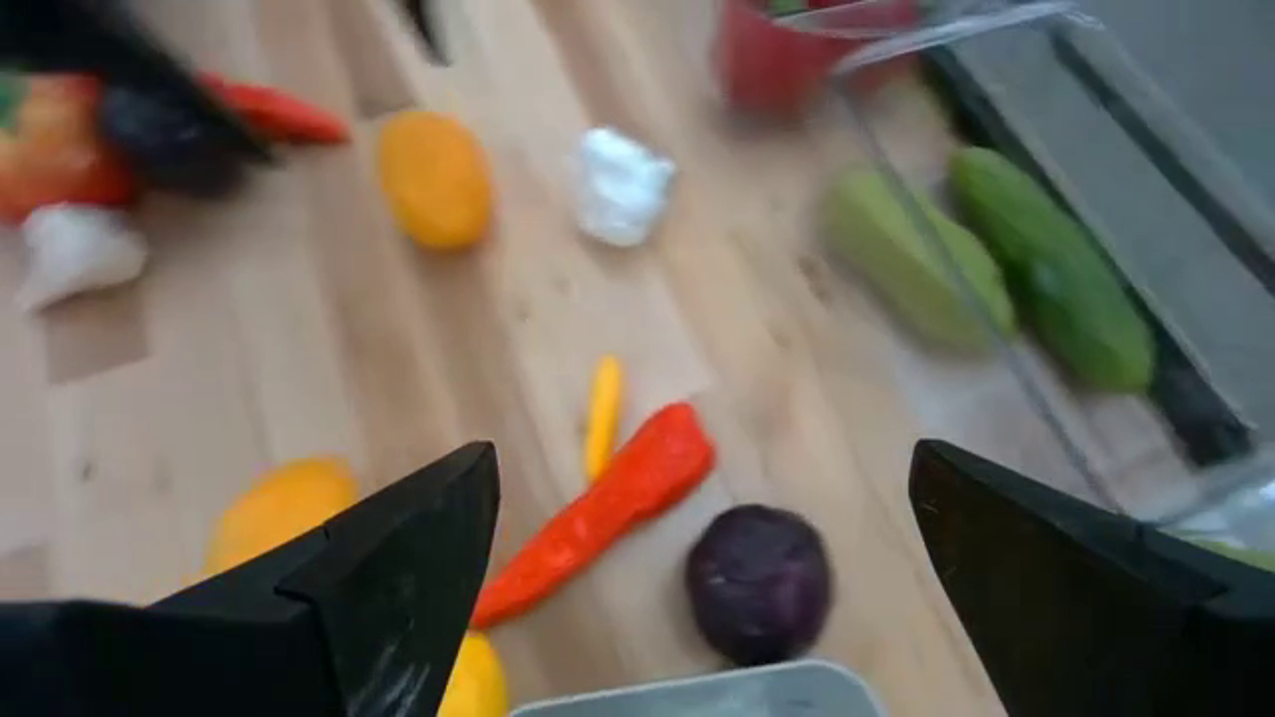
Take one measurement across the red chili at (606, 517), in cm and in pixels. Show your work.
Physical size ≈ 11.8 cm
Edge pixels: (508, 616), (698, 426)
Apparent size = √((698 - 508)² + (616 - 426)²) = 269 px
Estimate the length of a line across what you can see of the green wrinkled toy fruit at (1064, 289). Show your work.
Physical size ≈ 16.2 cm
Edge pixels: (970, 148), (1133, 391)
Apparent size = √((1133 - 970)² + (391 - 148)²) = 293 px
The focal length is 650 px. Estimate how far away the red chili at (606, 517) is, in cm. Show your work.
Distance from the camera = focal length · physical size / apparent size = 650 · 11.8 / 269 = 28.5 cm
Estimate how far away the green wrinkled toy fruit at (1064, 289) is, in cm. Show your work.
Distance from the camera = focal length · physical size / apparent size = 650 · 16.2 / 293 = 35.9 cm
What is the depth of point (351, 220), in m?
0.364
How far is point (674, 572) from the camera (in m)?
0.303
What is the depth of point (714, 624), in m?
0.255
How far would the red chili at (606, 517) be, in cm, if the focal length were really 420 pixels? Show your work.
Distance from the camera = focal length · physical size / apparent size = 420 · 11.8 / 269 = 18.4 cm
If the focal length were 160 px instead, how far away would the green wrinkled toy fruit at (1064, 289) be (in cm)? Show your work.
Distance from the camera = focal length · physical size / apparent size = 160 · 16.2 / 293 = 8.8 cm
